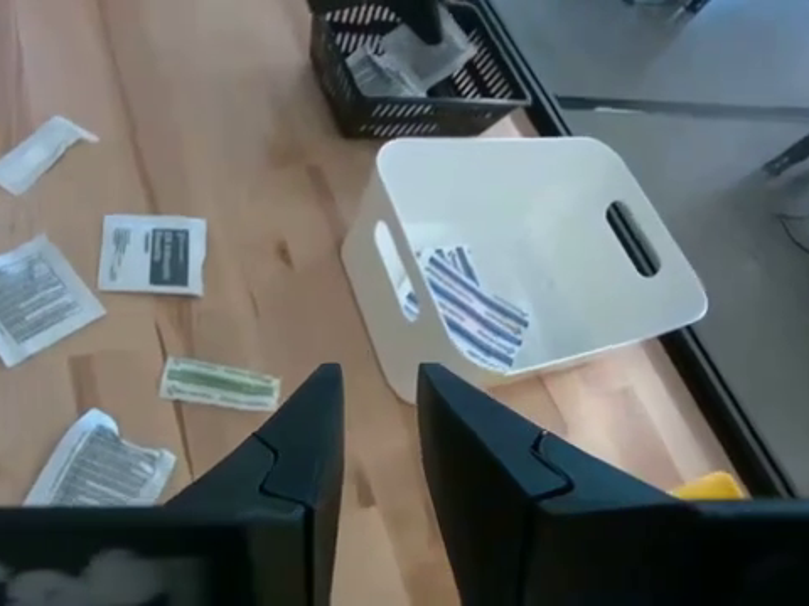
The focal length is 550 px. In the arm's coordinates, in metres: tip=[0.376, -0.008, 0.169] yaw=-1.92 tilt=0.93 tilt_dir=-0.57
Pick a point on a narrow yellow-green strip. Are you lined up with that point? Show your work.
Narrow yellow-green strip: at (218, 382)
Spot straight below the gripper: (252, 528)
Offset right in the picture ~ -0.024 m
Offset up in the picture ~ 0.070 m
Picture right, in the arm's axes = (cos(yaw), sin(yaw)) = (cos(-1.92), sin(-1.92)) = (-0.342, -0.940)
Picture up, in the arm's axes = (-sin(yaw), cos(yaw)) = (0.940, -0.342)
Move = offset right * picture right + offset up * picture up = -0.024 * (-0.342, -0.940) + 0.070 * (0.940, -0.342) = (0.074, -0.001) m
Goal = tip + move = (0.376, -0.008) + (0.074, -0.001) = (0.450, -0.009) m
Length of the move = sqrt(0.074**2 + (-0.001)**2) = 0.074 m
Lined up (within 0.02 m)? 0.074 >= 0.02, so no
